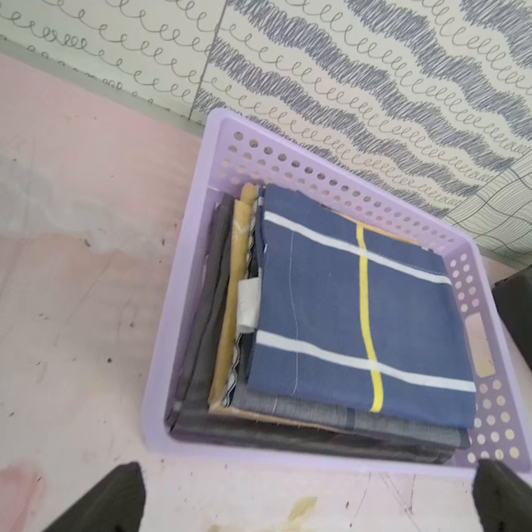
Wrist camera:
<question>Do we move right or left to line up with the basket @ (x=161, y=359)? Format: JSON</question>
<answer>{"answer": "left"}</answer>
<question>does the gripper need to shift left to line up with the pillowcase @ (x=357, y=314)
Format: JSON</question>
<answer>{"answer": false}</answer>
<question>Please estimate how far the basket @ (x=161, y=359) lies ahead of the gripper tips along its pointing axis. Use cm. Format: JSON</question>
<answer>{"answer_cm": 8.8}</answer>
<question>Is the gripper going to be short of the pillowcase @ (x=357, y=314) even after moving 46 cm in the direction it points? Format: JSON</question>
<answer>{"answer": false}</answer>
